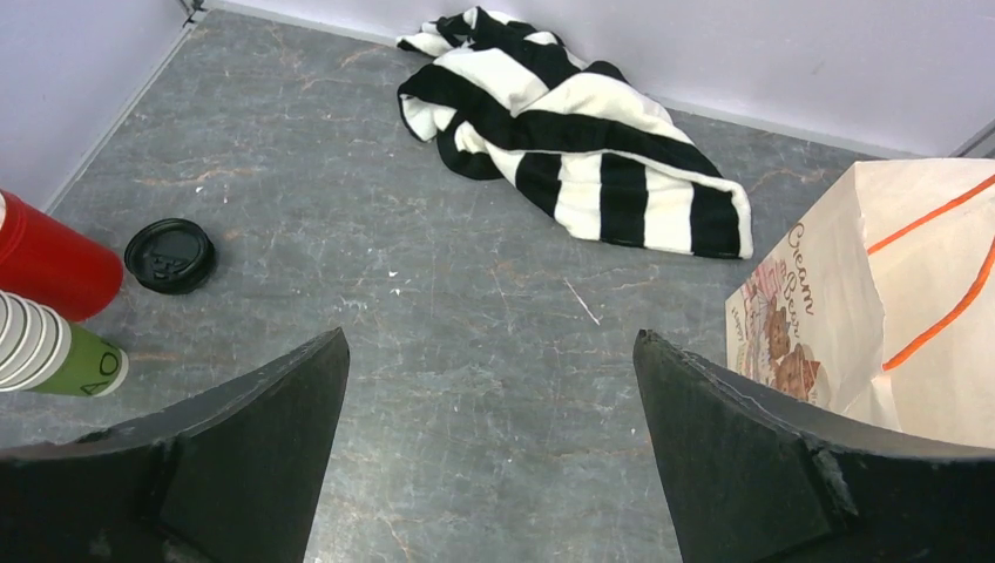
How far forward is the cream paper bag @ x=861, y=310, measured from the fingertips along where the gripper points? Reply in plain English.

The cream paper bag is 10.2cm ahead.

For alignment with the cream paper bag, is a left correction of the hand required?

no

